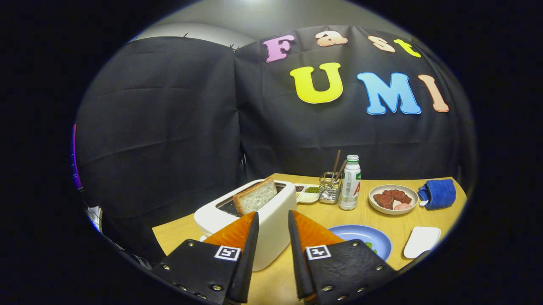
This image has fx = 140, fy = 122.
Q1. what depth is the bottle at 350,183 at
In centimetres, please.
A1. 36.5

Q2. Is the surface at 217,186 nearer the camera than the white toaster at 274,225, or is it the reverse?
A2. white toaster at 274,225

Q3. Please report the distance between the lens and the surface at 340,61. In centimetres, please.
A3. 57.3

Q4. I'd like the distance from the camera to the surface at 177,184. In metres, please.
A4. 0.619

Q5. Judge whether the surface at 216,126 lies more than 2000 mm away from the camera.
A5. Nope

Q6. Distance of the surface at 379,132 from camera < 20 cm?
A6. Nope

